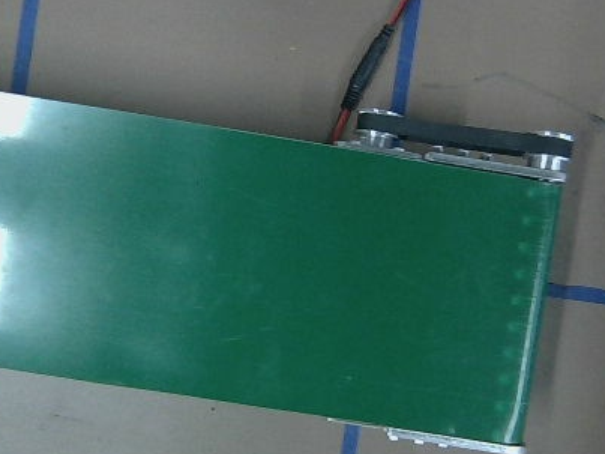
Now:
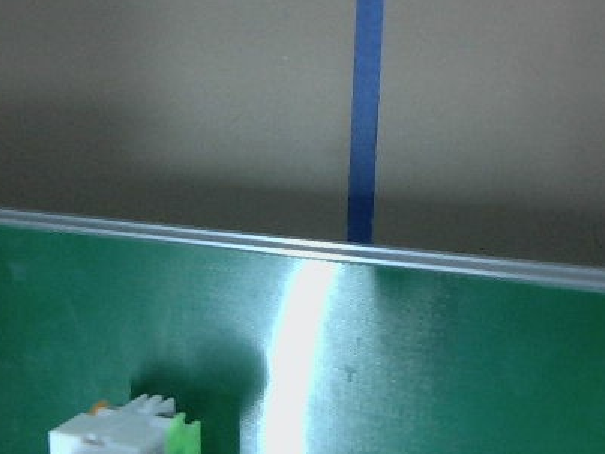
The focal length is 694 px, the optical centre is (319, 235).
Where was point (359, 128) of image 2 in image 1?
[22, 54]
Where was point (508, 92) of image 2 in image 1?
[107, 44]
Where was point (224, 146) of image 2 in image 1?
out of view
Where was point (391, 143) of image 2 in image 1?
[40, 64]
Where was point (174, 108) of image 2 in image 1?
out of view
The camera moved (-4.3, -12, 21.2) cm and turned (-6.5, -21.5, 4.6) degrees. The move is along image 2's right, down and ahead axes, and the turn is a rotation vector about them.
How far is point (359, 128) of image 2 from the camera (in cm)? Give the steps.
Match in image 1: (22, 54)
Lens distortion: small
Corrected for the turn = (22, 54) rotated by (6.5, 21.5, -4.6) degrees = (278, -1)
Disparity in y = -1 − 128 = -129 px
Pixels from centre = -1 − 235 = -236 px
Depth = (focal length × move down − pixels from centre × move ahead) / disparity = (694 × (-12) − (-236) × 21.2) / (-129) = (-8328 − (-5003.2)) / (-129) = -3324.8 / (-129) = 25.8 cm
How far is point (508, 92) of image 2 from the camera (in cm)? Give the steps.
Match in image 1: (107, 44)
Lens distortion: small
Corrected for the turn = (107, 44) rotated by (6.5, 21.5, -4.6) degrees = (353, -26)
Disparity in x = 353 − 508 = -155 px
Pixels from centre = 353 − 319 = 34 px
Depth = (focal length × move right − pixels from centre × move ahead) / disparity = (694 × (-4.3) − 34 × 21.2) / (-155) = (-2984.2 − 720.8) / (-155) = -3705 / (-155) = 23.9 cm
